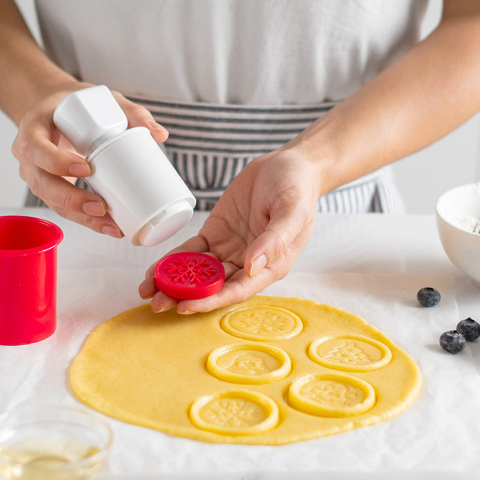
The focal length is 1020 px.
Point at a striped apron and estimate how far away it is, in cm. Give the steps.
Pixel: (247, 140)
Edge pixels: (29, 195), (394, 186)
Size in the image = sqrt((394 - 29)^2 + (195 - 186)^2) = 365 px
Real size: about 35.0 cm
Distance = focal length * real size / size in the image = 1020 * 35.0 / 365 = 97.8 cm
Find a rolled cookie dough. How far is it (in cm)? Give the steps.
Pixel: (245, 372)
Edge pixels: (72, 370), (420, 375)
Size in the image = sqrt((420 - 72)^2 + (375 - 370)^2) = 348 px
Real size: about 24.5 cm
Distance = focal length * real size / size in the image = 1020 * 24.5 / 348 = 71.8 cm
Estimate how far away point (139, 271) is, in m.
0.86
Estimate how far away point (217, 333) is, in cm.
76.7
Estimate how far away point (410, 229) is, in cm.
95.9
